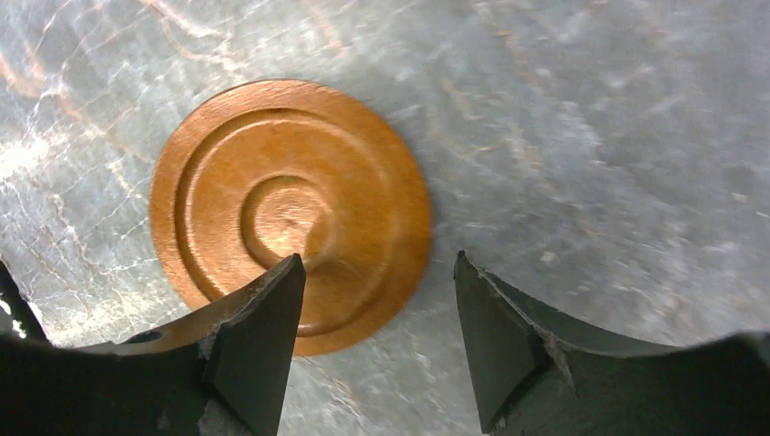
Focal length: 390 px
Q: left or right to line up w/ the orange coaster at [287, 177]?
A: Left
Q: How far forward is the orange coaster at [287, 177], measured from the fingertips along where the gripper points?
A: 2.6 centimetres
